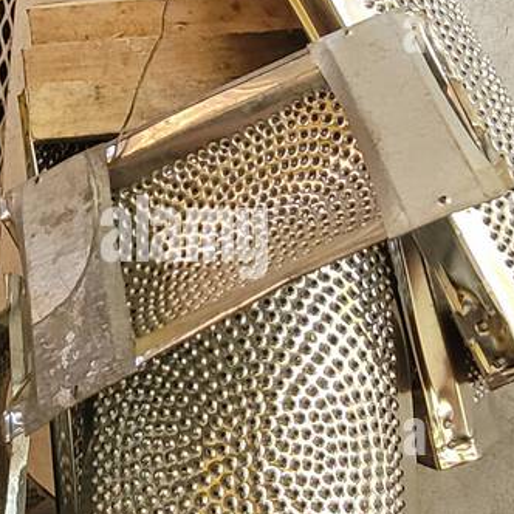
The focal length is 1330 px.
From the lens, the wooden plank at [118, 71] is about 63.3 cm away.
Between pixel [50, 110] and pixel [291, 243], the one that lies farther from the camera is pixel [50, 110].
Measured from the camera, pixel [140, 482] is 59.3 cm away.
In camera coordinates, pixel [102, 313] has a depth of 57.8 cm.
